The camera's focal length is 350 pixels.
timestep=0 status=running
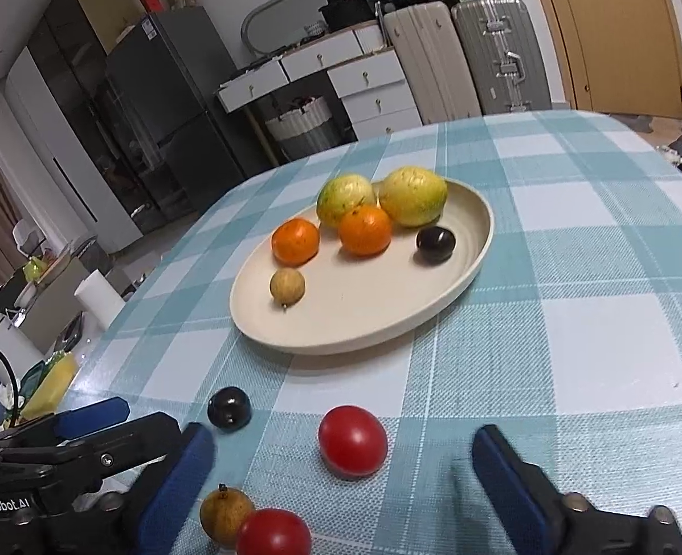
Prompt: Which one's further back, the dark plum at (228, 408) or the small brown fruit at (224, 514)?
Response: It's the dark plum.

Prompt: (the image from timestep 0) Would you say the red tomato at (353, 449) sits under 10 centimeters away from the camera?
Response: No

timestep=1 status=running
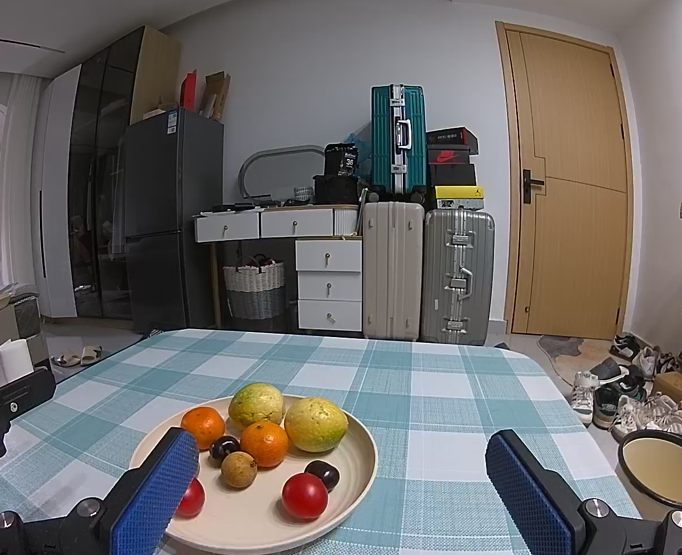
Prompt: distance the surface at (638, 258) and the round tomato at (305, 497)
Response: It comes to 271.2 centimeters.

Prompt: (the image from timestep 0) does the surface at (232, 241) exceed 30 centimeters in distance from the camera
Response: Yes

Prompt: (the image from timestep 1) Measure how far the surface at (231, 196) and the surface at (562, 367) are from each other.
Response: Close to 239.3 centimeters.

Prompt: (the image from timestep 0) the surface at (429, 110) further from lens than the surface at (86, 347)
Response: Yes

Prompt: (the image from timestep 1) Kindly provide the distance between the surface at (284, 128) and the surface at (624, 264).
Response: My estimate is 267.9 centimeters.

